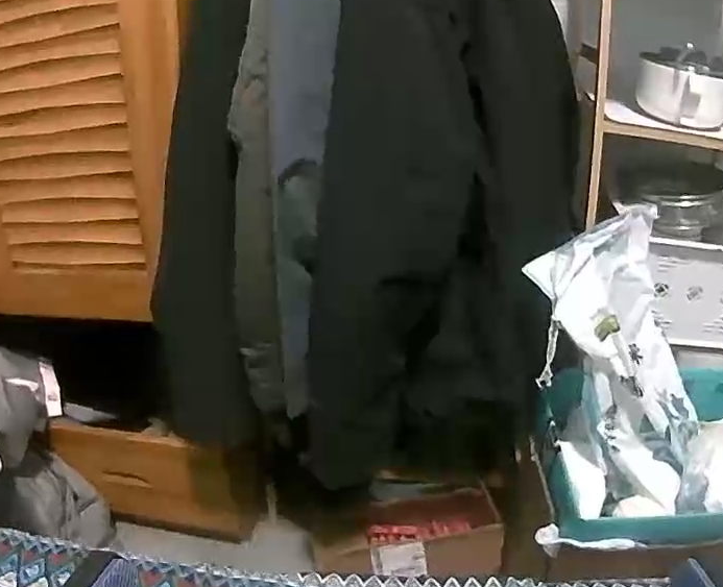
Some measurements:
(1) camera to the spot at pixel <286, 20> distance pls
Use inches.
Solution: I'd estimate 24.1 in.
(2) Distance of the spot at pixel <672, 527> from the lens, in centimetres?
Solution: Maybe 61.1 cm.
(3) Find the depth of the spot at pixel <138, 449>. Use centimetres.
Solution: The camera is 95.6 cm from the spot at pixel <138, 449>.
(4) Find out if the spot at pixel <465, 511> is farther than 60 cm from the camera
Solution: Yes.
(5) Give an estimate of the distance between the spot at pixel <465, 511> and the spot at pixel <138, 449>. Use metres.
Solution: I get 0.522 m.
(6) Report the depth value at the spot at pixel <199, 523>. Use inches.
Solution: I'd say 39.3 in.
